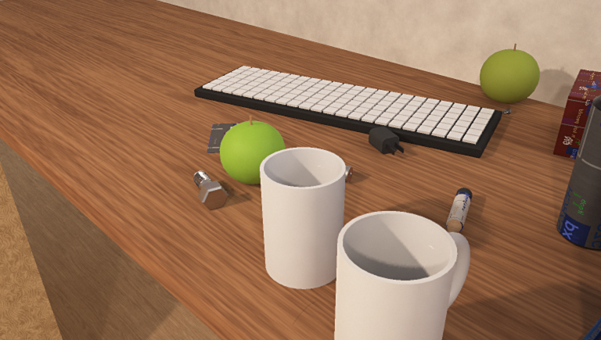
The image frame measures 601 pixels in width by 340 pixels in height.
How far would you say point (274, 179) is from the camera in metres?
0.428

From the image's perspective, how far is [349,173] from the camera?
55.9 cm

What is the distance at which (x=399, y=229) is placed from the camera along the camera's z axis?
336 mm

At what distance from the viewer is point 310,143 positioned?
0.652m

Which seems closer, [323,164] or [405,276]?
[405,276]

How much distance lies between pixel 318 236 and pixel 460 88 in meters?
0.517

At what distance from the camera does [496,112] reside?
0.697 meters

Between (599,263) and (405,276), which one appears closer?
(405,276)

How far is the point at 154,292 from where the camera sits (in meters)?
1.624

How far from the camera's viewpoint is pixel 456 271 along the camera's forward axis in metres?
0.357

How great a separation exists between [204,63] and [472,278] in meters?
0.671

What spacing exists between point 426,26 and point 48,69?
698 mm

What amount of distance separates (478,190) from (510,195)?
0.033m

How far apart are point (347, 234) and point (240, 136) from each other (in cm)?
24.2

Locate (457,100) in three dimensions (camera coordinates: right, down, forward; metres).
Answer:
(0.237, -0.105, 0.772)

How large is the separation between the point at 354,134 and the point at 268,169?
281 millimetres

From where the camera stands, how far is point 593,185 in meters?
0.430

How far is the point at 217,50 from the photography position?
1.014 meters

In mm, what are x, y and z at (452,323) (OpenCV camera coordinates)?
(115, 116, 385)

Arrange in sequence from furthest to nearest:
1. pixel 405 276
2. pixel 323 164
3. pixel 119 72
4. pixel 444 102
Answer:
pixel 119 72
pixel 444 102
pixel 323 164
pixel 405 276

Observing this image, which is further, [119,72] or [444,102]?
[119,72]

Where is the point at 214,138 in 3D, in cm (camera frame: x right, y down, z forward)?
(-11.2, -4.1, 66.5)

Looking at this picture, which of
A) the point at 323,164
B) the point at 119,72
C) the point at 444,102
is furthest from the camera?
the point at 119,72
